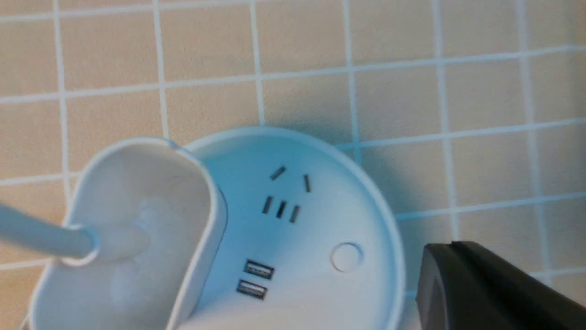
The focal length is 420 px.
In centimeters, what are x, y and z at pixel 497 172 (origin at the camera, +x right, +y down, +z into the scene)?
(10.3, 0.4, 21.1)

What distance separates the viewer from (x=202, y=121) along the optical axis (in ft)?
0.654

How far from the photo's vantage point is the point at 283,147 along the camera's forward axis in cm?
17.3

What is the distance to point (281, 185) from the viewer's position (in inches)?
6.71

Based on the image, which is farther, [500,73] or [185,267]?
[500,73]

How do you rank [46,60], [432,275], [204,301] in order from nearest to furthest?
[432,275] → [204,301] → [46,60]

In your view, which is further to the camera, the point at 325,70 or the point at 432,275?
the point at 325,70

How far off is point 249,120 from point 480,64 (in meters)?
0.120

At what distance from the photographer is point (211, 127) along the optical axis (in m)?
0.199

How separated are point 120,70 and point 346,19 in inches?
4.39

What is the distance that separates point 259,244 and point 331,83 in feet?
0.286

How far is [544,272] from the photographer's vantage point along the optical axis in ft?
0.691

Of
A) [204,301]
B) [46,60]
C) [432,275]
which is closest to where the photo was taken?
[432,275]

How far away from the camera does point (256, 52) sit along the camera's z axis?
7.96 inches

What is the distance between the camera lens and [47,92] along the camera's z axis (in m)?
0.195

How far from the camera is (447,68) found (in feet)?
0.688

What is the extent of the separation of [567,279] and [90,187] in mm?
224

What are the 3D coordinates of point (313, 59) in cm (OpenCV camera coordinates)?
(1.0, -5.2, 20.4)

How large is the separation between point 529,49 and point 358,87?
0.297 feet

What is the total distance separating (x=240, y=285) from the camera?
16.7 centimetres

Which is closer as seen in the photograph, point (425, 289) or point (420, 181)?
point (425, 289)

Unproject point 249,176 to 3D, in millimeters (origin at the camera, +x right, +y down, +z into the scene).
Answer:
(-18, 5, 170)
